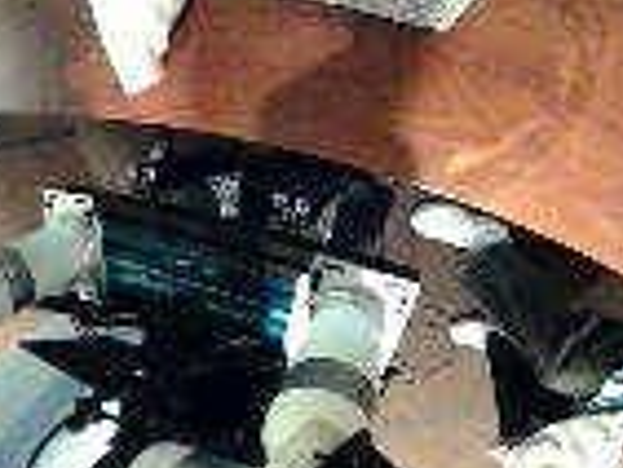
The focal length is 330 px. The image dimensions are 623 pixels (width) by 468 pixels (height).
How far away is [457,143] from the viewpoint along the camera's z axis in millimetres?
278

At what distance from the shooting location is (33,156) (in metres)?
1.382

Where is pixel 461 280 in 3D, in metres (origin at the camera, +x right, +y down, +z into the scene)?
(0.405, 0.113, 0.851)

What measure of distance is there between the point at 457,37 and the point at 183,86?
25.6cm

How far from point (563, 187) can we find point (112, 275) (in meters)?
0.612

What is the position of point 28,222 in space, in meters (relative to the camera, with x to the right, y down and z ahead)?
(-1.581, -0.140, 1.542)

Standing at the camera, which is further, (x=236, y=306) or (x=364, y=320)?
(x=236, y=306)

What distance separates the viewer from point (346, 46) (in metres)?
0.277

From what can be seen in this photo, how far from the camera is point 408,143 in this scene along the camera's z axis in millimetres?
289

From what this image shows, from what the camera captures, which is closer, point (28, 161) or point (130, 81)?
point (130, 81)

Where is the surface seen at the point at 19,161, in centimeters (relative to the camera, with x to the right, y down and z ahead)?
(-152.0, -46.6, 141.8)

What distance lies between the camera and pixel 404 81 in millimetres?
275

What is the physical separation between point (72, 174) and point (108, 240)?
1187mm

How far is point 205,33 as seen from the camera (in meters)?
0.301

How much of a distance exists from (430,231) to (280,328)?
60.9cm

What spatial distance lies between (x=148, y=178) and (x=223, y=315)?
0.782 feet

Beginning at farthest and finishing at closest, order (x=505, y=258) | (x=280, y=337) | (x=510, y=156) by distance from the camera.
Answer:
(x=505, y=258) → (x=280, y=337) → (x=510, y=156)

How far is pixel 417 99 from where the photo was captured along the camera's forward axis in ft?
0.906

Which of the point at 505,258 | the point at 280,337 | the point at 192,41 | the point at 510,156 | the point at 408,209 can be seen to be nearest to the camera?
the point at 510,156

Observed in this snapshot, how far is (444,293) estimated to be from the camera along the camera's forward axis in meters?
1.077

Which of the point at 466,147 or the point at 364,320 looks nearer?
the point at 466,147

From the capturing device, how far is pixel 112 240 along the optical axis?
476 millimetres

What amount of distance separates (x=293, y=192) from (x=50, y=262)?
362 mm
